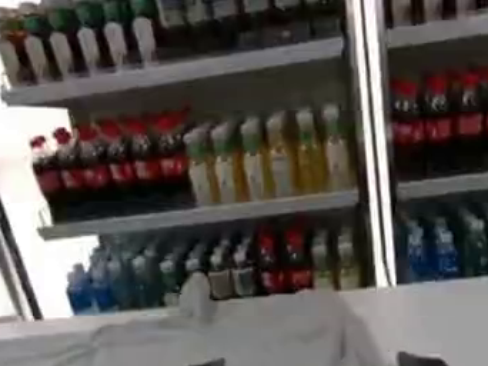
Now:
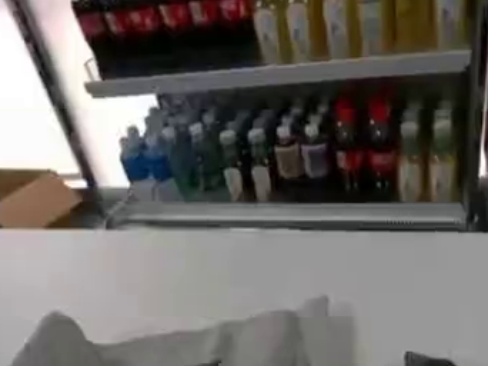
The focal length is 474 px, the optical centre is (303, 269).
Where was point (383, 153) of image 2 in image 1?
[301, 272]
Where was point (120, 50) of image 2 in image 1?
[73, 200]
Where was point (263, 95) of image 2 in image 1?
[195, 232]
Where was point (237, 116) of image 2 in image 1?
[174, 250]
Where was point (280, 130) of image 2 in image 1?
[213, 259]
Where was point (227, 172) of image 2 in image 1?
[167, 297]
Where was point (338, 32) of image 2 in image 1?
[256, 181]
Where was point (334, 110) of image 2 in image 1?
[257, 240]
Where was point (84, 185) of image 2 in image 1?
hidden
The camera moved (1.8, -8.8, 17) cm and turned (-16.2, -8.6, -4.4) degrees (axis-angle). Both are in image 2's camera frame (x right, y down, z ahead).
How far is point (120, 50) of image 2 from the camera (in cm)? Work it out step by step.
Match in image 1: (73, 200)
Lens distortion: small
Without the rotation = (73, 200) rotated by (16.2, 8.6, 4.4) degrees = (151, 46)
Disparity in x = 151 - 120 = 31 px
Pixels from centre = 151 - 303 = -152 px
Depth = (focal length * move right - pixels from centre * move ahead) / disparity = (474 * 1.8 - (-152) * 17) / 31 = (853.2 - (-2584)) / 31 = 3437.2 / 31 = 110.9 cm
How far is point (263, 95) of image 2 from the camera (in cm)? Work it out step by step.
Match in image 1: (195, 232)
Lens distortion: small
Without the rotation = (195, 232) rotated by (16.2, 8.6, 4.4) degrees = (272, 87)
Disparity in x = 272 - 263 = 9 px, too small to triangulate
Estimated depth: about 126.8 cm
